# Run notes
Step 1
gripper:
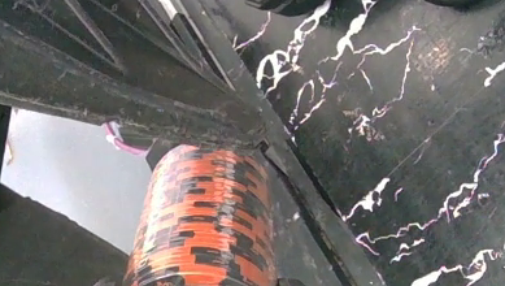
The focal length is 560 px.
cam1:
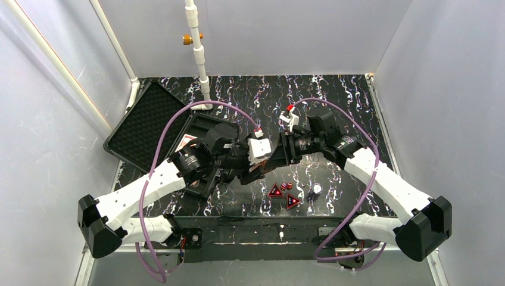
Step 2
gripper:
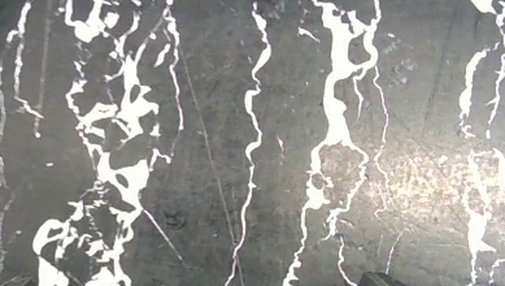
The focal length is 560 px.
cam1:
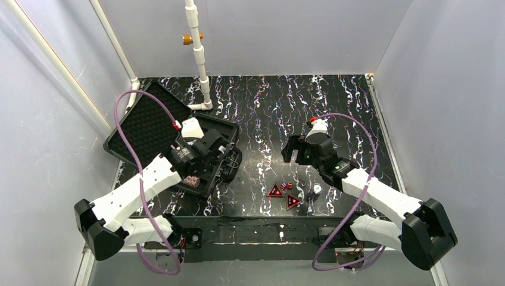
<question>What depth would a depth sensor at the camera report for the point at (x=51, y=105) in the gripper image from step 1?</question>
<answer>about 0.116 m</answer>
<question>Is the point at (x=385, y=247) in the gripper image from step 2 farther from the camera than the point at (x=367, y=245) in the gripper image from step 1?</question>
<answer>no</answer>
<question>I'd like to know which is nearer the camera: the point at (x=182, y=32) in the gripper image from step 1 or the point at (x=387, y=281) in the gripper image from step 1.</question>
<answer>the point at (x=387, y=281) in the gripper image from step 1</answer>
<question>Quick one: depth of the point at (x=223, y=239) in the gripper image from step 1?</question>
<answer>about 0.130 m</answer>
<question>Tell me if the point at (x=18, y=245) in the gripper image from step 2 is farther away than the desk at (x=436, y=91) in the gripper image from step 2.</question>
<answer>yes</answer>
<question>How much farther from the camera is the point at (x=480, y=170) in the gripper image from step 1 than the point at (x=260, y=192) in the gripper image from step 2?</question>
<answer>0.073 m</answer>
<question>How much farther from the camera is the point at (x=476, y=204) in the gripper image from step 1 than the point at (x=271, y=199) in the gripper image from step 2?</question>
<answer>0.075 m</answer>
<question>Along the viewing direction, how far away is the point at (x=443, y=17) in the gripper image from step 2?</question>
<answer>about 0.246 m</answer>
